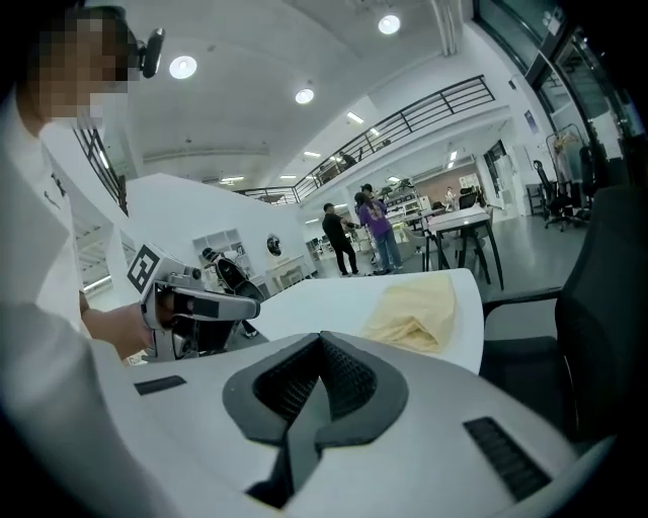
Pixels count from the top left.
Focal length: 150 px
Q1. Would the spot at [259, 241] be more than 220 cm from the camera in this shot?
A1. yes

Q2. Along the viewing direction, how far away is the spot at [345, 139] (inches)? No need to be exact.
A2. 265

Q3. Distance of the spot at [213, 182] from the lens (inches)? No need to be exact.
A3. 254

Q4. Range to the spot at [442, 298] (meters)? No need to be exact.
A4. 0.33

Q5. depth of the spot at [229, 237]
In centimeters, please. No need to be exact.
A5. 299

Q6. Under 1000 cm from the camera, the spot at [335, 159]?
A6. yes

